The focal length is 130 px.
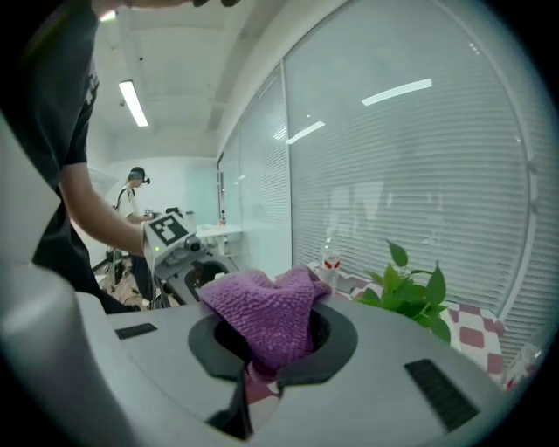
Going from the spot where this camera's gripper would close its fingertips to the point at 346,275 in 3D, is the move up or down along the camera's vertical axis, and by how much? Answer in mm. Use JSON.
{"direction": "down", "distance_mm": 188}

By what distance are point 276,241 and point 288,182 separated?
1.585 feet

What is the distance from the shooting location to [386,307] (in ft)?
0.563

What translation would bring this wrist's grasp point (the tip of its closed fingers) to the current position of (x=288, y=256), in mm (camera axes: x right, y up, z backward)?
(83, -201, -841)

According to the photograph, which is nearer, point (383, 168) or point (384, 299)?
point (384, 299)

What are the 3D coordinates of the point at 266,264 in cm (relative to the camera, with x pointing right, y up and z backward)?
(-11.4, -42.1, -126.8)

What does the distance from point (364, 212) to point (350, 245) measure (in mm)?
164

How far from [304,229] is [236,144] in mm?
1723

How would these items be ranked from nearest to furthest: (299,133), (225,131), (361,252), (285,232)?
(361,252) → (299,133) → (285,232) → (225,131)

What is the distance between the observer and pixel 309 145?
68.9 cm

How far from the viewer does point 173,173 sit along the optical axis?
2441mm

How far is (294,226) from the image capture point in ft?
2.892

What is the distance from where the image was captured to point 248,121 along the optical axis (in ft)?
4.453

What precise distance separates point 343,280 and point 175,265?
0.564 meters

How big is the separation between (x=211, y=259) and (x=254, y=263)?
4.566 ft

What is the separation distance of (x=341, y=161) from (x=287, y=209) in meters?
0.474

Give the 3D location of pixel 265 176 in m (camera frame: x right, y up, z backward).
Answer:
(-0.118, 0.400, -1.135)

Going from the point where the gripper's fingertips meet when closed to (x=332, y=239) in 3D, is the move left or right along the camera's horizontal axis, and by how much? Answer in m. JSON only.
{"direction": "right", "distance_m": 0.180}

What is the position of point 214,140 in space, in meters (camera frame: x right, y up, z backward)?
(-1.597, 2.043, -2.804)

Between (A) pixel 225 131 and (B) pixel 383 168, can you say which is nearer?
(B) pixel 383 168

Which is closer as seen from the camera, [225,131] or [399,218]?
[399,218]

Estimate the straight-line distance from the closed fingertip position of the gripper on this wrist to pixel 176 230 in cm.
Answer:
19.2

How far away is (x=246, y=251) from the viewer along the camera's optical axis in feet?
5.658

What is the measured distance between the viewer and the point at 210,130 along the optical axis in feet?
8.835

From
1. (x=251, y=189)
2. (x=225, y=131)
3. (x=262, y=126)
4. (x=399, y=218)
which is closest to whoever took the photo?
(x=399, y=218)

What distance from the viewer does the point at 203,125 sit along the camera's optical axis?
2.501 meters

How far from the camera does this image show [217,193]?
3.115m
